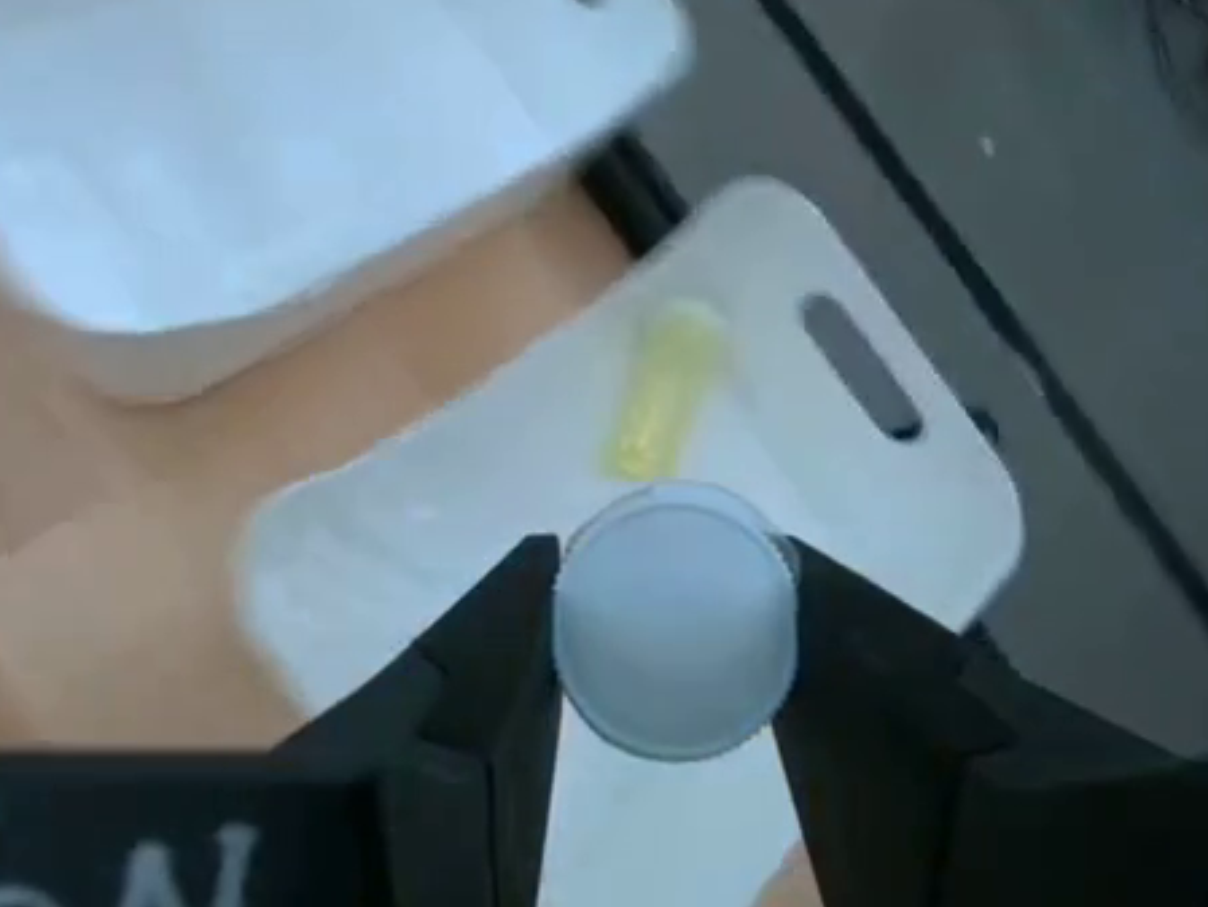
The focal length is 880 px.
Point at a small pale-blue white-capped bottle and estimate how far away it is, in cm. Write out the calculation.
Position in the image: (676, 628)
Edge pixels: (675, 485), (675, 760)
Span in pixels = 760 - 485 = 275 px
True span ~ 2.9 cm
Distance from the camera = focal length * true span / span in pixels = 880 * 2.9 / 275 = 9.3 cm
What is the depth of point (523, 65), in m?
0.299
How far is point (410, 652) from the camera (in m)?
0.077
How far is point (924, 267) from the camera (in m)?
1.595
